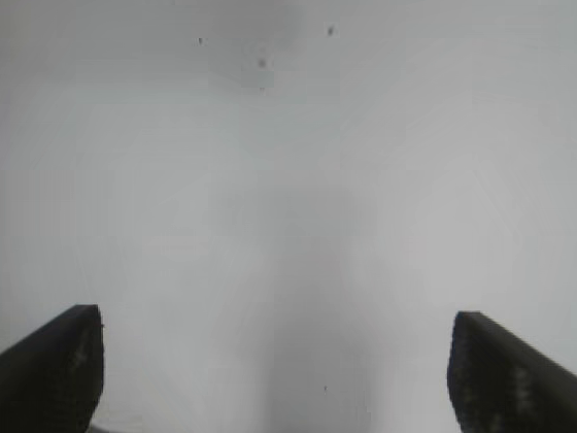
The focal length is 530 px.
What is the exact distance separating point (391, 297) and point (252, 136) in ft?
0.38

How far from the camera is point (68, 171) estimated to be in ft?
0.94

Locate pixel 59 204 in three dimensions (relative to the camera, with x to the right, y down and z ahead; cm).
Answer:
(-12.7, -0.7, 29.1)

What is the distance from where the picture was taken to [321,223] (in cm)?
28.6

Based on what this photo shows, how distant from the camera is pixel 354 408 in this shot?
31.8 cm

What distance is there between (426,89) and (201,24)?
115 mm

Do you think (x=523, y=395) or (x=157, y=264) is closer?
(x=523, y=395)

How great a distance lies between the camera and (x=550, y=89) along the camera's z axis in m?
0.26

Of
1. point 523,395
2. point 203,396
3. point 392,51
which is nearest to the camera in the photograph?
point 523,395

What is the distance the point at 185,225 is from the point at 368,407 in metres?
0.15

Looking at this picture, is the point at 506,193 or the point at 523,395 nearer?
the point at 523,395

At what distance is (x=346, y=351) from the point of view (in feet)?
1.01

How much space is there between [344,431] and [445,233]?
0.14 metres

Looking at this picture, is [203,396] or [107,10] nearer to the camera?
[107,10]

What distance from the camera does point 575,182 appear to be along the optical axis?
27.2 centimetres

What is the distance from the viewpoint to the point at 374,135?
27.1 cm

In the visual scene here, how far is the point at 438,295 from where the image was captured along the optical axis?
0.29 meters

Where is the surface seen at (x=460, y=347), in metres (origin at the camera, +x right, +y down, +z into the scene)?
(0.037, 0.029, 0.117)

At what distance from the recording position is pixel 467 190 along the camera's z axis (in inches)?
10.89

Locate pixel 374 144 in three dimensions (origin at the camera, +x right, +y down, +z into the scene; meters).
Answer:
(0.044, -0.037, 0.272)

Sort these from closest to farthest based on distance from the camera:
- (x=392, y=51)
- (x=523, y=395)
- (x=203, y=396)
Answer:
(x=523, y=395) → (x=392, y=51) → (x=203, y=396)

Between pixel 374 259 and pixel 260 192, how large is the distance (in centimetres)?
7.3

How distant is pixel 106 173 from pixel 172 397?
0.464 feet
